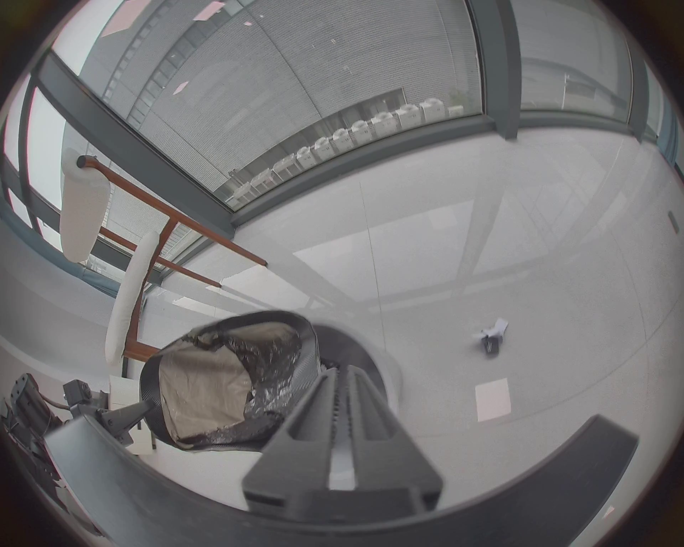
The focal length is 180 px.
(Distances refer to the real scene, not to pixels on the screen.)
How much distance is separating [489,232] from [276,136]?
760 mm

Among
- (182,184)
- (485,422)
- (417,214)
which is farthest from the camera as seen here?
(182,184)

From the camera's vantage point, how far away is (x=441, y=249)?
42.8 centimetres

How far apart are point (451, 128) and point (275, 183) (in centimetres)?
77.0

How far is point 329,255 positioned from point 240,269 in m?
0.436

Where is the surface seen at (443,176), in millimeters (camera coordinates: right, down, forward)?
(329, -316, 501)

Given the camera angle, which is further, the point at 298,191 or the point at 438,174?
the point at 298,191

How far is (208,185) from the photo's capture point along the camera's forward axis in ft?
2.349

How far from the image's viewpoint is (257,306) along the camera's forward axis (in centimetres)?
61.8

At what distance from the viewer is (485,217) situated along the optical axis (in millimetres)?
406

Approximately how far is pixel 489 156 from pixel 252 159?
2.935 feet

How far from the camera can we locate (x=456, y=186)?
470mm

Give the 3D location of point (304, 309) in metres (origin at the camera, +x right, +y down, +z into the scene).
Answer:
(-0.105, 0.100, 0.526)

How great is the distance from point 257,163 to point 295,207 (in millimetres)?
261

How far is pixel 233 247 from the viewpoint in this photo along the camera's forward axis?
54.7cm

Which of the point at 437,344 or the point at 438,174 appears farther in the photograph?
the point at 438,174

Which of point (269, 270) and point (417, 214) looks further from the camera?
point (269, 270)

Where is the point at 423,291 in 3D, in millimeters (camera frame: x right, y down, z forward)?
(193, 39, 412)

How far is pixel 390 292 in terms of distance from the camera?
442mm

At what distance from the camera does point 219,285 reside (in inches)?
29.72

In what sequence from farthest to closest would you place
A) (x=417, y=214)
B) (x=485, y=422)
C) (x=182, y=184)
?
1. (x=182, y=184)
2. (x=417, y=214)
3. (x=485, y=422)

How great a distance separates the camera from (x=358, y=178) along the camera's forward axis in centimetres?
64.8

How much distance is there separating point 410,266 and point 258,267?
1.793 ft
